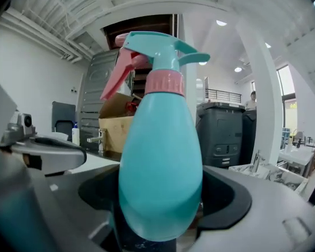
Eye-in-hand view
distance from camera to the spot at x=228, y=69, in meters? Use a full sentence. Answer: The distance from the camera to the spot at x=228, y=69 is 4.21 m.
Compute the depth of the spot at x=230, y=60 in camera coordinates. I need it in meters. Use a full sentence. Answer: The range from the camera to the spot at x=230, y=60 is 3.34 m.
How much distance separates the camera from the spot at x=211, y=61, in meters? Use a full sentence. Answer: In this image, the depth of the spot at x=211, y=61 is roughly 4.02 m.
how much farther is the spot at x=235, y=80 compared to the spot at x=96, y=117
I need it in meters. Use a full sentence. Answer: The difference in camera distance, the spot at x=235, y=80 minus the spot at x=96, y=117, is 3.64 m.
Report the depth value at the spot at x=215, y=96. I need it in meters. Use a full sentence. Answer: In camera coordinates, the spot at x=215, y=96 has a depth of 5.13 m.
What's the distance from my viewpoint to the spot at x=119, y=131, in meters? Use a full sentence. Answer: The camera depth at the spot at x=119, y=131 is 0.57 m.
